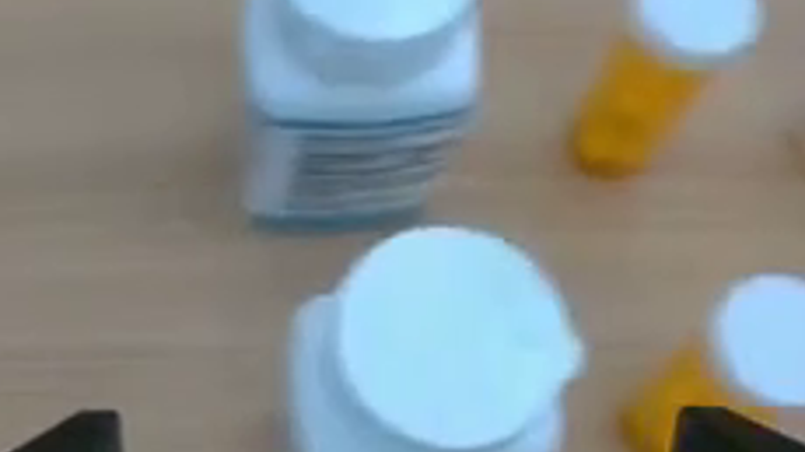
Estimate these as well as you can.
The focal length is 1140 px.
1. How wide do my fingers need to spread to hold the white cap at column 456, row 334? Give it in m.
0.038 metres.
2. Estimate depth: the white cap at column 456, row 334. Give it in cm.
18.5 centimetres.
